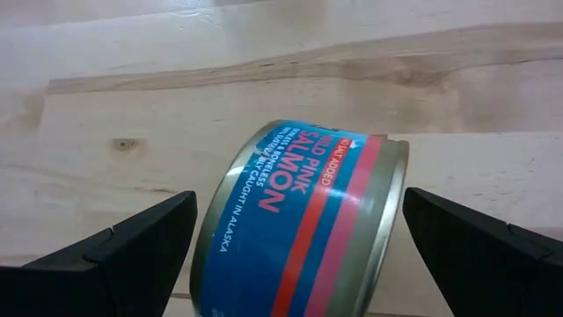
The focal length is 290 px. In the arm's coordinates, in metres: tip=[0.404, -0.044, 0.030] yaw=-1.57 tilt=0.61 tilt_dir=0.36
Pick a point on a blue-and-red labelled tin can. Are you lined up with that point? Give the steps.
Blue-and-red labelled tin can: pixel (296, 229)
Spot straight below the gripper: (307, 204)
Gap right in the image ~ 0.004 m
Gap up in the image ~ -0.007 m
Image right, in the arm's axes = (cos(yaw), sin(yaw)) = (cos(-1.57), sin(-1.57)) = (0.001, -1.000)
Image up, in the arm's axes = (-sin(yaw), cos(yaw)) = (1.000, 0.001)
Move = gap right * image right + gap up * image up = 0.004 * (0.001, -1.000) + (-0.007) * (1.000, 0.001) = (-0.007, -0.004) m
Target = tip + move = (0.404, -0.044) + (-0.007, -0.004) = (0.397, -0.048) m
Distance to move = sqrt((-0.007)**2 + (-0.004)**2) = 0.008 m
Lined up (within 0.02 m)? 0.008 < 0.02, so yes
